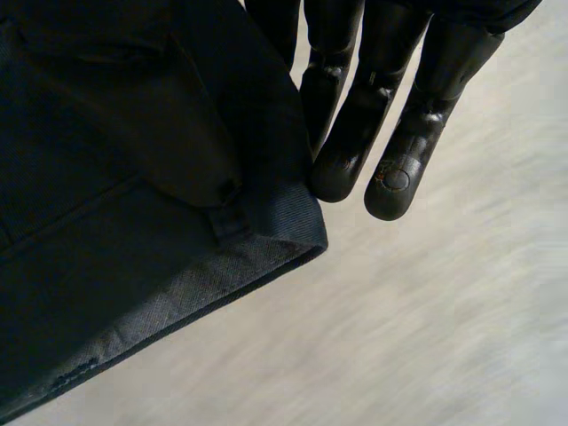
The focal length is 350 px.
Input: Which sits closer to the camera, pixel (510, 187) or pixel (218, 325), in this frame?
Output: pixel (218, 325)
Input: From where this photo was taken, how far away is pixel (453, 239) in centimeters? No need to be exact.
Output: about 61 centimetres
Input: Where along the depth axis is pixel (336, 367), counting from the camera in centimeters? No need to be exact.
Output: about 54 centimetres
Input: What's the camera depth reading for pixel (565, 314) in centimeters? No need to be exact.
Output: about 64 centimetres
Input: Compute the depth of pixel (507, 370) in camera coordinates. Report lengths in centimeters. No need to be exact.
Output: about 60 centimetres
